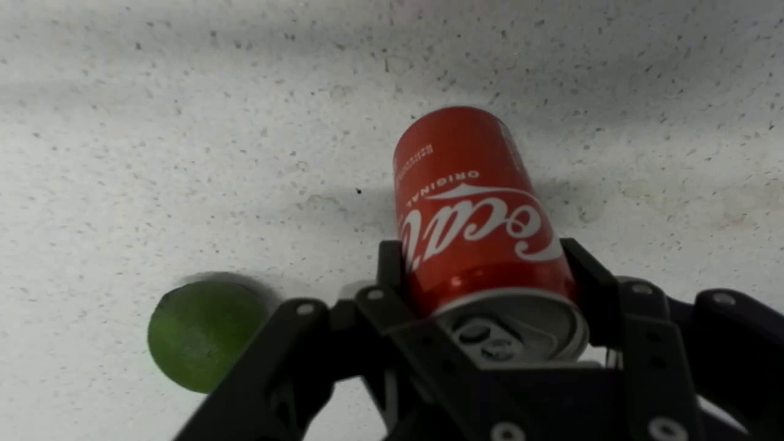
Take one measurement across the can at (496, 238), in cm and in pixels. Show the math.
Physical span ≈ 4.9 cm
Edge pixels: (406, 271), (548, 219)
Apparent span = √((548 - 406)² + (271 - 219)²) = 151 px
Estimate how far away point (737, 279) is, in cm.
28.5
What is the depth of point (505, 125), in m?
0.19
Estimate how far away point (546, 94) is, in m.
0.20
